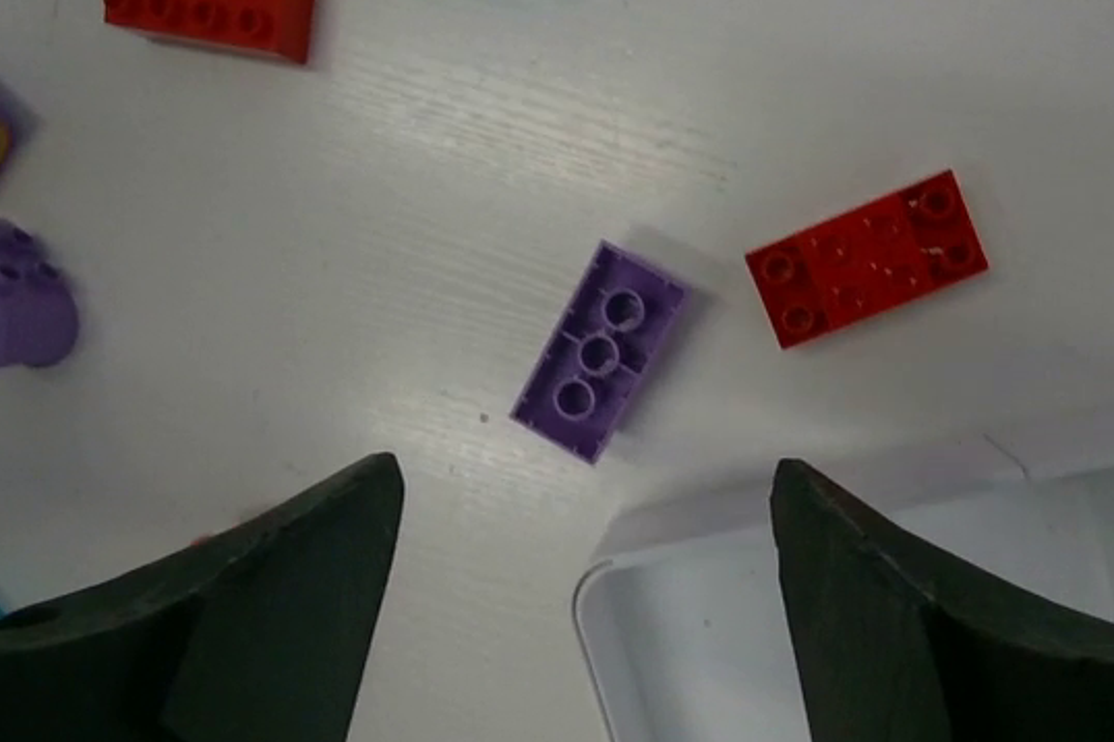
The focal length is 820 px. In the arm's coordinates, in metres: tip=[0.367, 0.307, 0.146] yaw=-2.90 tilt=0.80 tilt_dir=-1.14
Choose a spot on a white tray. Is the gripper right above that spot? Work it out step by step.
White tray: pixel (700, 711)
Spot straight below the gripper: (673, 398)
Gap right in the image ≈ 0.010 m
Gap up in the image ≈ -0.106 m
Image right, in the arm's axes = (cos(yaw), sin(yaw)) = (cos(-2.90), sin(-2.90)) = (-0.971, -0.239)
Image up, in the arm's axes = (-sin(yaw), cos(yaw)) = (0.239, -0.971)
Move = gap right * image right + gap up * image up = 0.010 * (-0.971, -0.239) + (-0.106) * (0.239, -0.971) = (-0.035, 0.101) m
New position = tip + move = (0.367, 0.307) + (-0.035, 0.101) = (0.332, 0.408) m
Distance to move = sqrt((-0.035)^2 + 0.101^2) = 0.107 m
Lined up (within 0.02 m)? 0.107 >= 0.02, so no
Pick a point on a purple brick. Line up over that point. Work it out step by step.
Purple brick: pixel (601, 349)
Spot straight below the gripper: (673, 398)
Gap right in the image ≈ -0.019 m
Gap up in the image ≈ 0.017 m
Image right, in the arm's axes = (cos(yaw), sin(yaw)) = (cos(-2.90), sin(-2.90)) = (-0.971, -0.239)
Image up, in the arm's axes = (-sin(yaw), cos(yaw)) = (0.239, -0.971)
Move = gap right * image right + gap up * image up = -0.019 * (-0.971, -0.239) + 0.017 * (0.239, -0.971) = (0.023, -0.012) m
New position = tip + move = (0.367, 0.307) + (0.023, -0.012) = (0.390, 0.295) m
Distance to move = sqrt(0.023^2 + (-0.012)^2) = 0.026 m
Lined up to begin with (within 0.02 m)? 0.026 >= 0.02, so no
